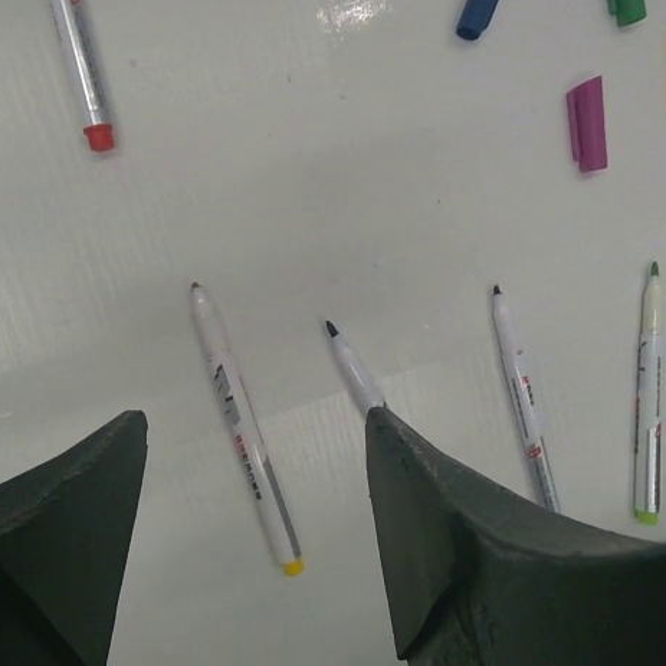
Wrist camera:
Knock the blue cap located at [482, 3] into the purple cap located at [584, 101]: which way does the purple cap located at [584, 101] go on camera, left or right?
right

Sliding the blue cap located at [482, 3] straight sideways in the image until it meets the purple cap located at [584, 101], which direction would it travel: left or right?
right

Is the statement 'the green cap located at [632, 12] is to the right of the gripper, as the camera sees it' true or false?
true

